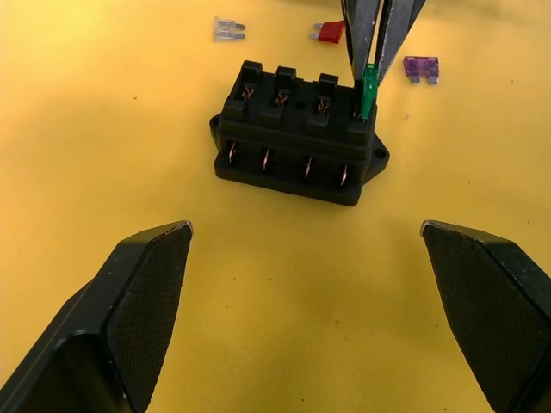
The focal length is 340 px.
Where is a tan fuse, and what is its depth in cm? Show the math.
Pixel: (228, 29)
Opposite edges: (213, 29), (244, 29)
Apparent size = 244 − 213 = 31 px
Physical size ≈ 2.0 cm
Distance = focal length × physical size / apparent size = 340 × 2.0 / 31 = 21.9 cm
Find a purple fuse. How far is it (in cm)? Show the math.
Pixel: (421, 68)
Opposite edges: (404, 69), (439, 71)
Apparent size = √((439 − 404)² + (71 − 69)²) = 35 px
Physical size ≈ 2.0 cm
Distance = focal length × physical size / apparent size = 340 × 2.0 / 35 = 19.4 cm
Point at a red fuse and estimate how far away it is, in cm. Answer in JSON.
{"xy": [329, 32], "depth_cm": 20.8}
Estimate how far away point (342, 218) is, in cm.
15.1
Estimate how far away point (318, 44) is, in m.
0.209
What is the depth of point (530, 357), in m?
0.061
